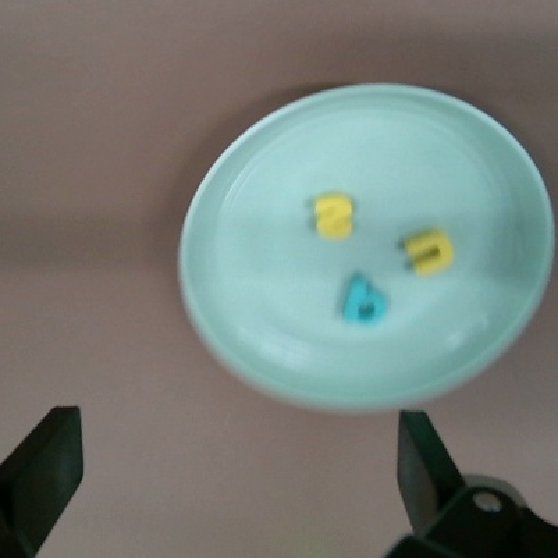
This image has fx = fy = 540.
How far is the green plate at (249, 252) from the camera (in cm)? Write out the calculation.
True span ≈ 19.8 cm
Opposite edges: (180, 248), (554, 248)
Span in pixels = 554 - 180 = 374 px
Depth = focal length × true span / span in pixels = 540 × 19.8 / 374 = 28.6 cm
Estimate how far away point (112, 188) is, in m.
0.300
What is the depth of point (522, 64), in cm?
26.6
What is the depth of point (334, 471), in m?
0.400
